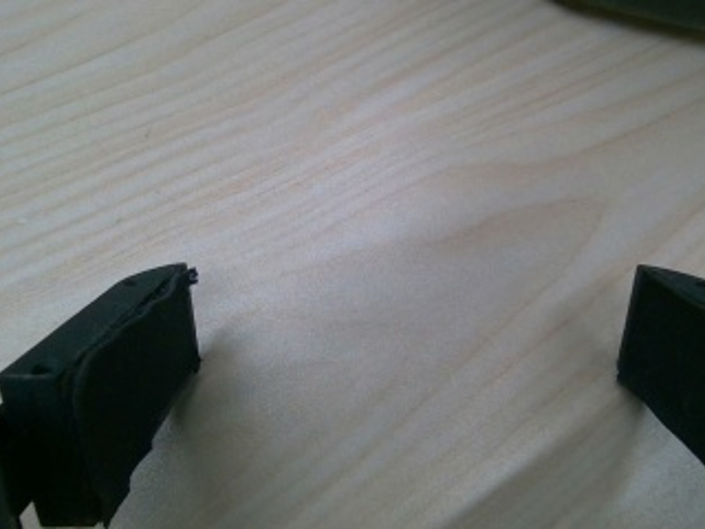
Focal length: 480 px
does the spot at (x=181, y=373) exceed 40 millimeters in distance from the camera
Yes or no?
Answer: Yes.
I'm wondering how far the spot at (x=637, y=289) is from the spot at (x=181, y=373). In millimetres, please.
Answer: 80 millimeters.
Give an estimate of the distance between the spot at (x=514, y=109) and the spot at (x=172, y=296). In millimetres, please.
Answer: 102 millimeters.
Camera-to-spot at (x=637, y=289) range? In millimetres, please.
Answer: 78 millimeters.
